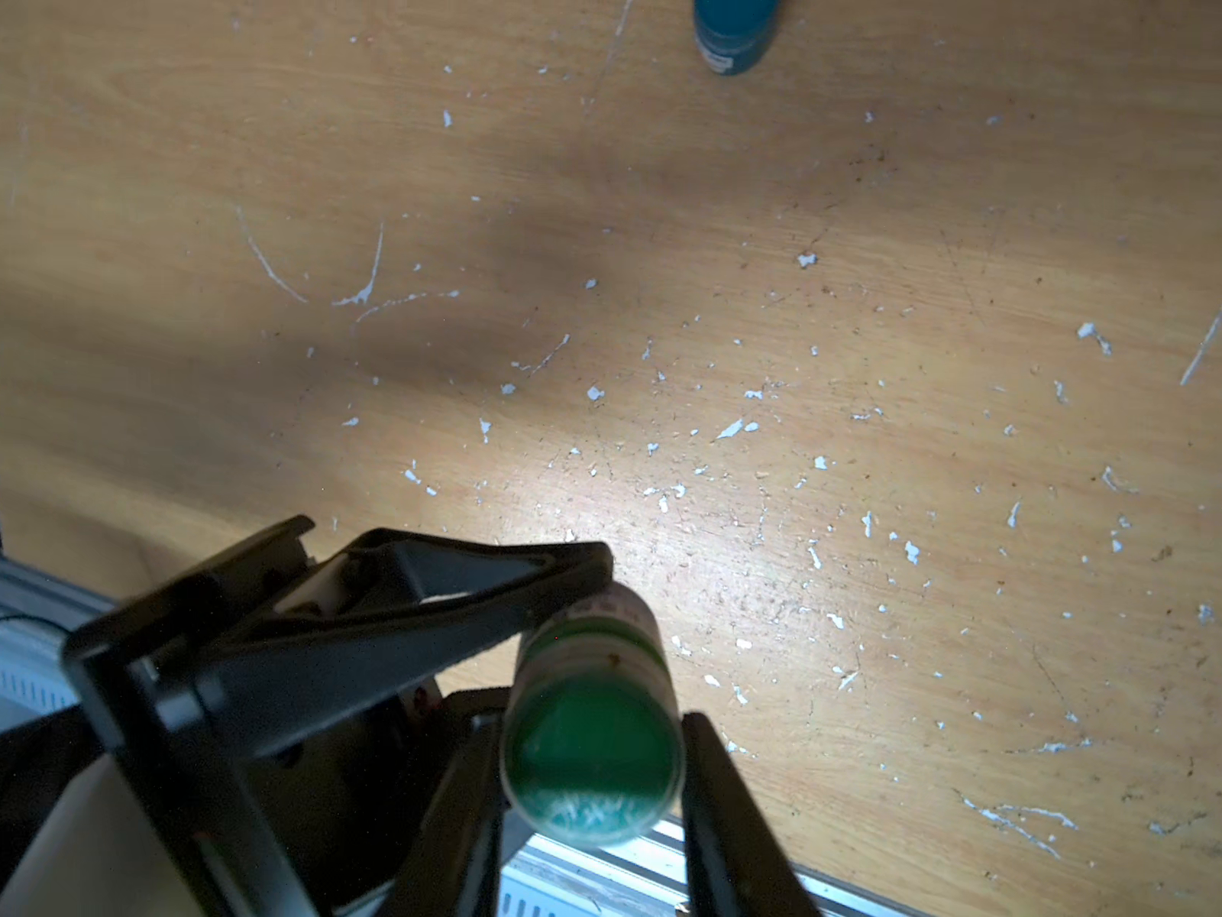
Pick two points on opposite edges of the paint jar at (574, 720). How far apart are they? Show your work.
Real size ≈ 3.0 cm
Edge pixels: (502, 733), (676, 702)
Size in pixels = √((676 - 502)² + (733 - 702)²) = 177 px
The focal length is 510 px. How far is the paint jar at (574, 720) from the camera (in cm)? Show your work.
Depth = focal length × real size / size in pixels = 510 × 3.0 / 177 = 8.6 cm
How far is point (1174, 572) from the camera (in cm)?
23.0
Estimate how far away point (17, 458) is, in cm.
39.4
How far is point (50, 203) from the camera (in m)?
0.335
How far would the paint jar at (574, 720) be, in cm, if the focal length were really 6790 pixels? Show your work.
Depth = focal length × real size / size in pixels = 6790 × 3.0 / 177 = 115.1 cm
